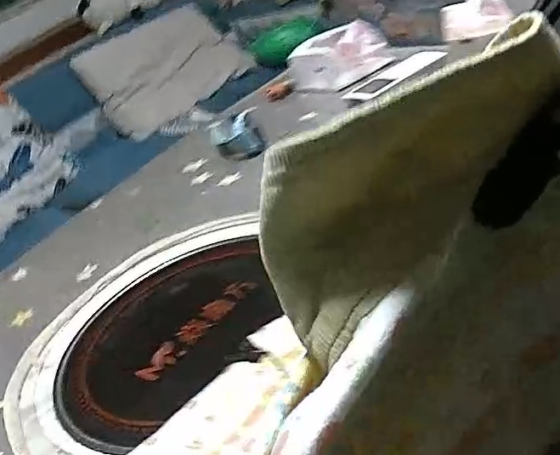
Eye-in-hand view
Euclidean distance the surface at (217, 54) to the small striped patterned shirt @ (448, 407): 2.3 metres
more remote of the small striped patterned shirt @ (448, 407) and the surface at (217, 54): The surface at (217, 54)
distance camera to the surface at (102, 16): 2.4 metres
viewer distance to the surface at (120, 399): 0.4 metres
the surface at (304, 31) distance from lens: 2.2 metres
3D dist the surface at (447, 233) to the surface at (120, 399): 0.3 metres
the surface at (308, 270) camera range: 0.2 metres
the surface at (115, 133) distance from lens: 2.3 metres
